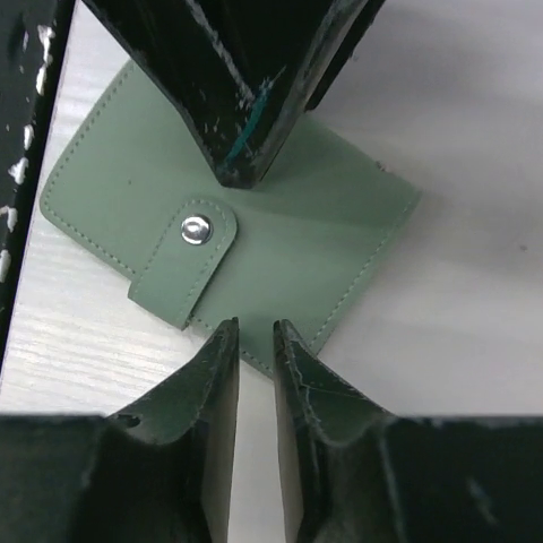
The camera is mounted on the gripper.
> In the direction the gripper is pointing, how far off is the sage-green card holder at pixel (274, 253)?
approx. 0.8 inches
